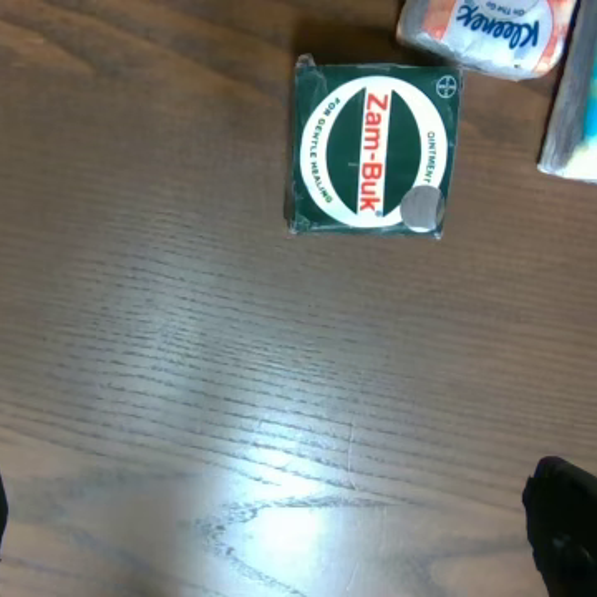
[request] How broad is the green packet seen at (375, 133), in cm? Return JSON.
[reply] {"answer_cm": 5.9}
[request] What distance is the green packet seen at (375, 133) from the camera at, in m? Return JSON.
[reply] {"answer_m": 0.199}
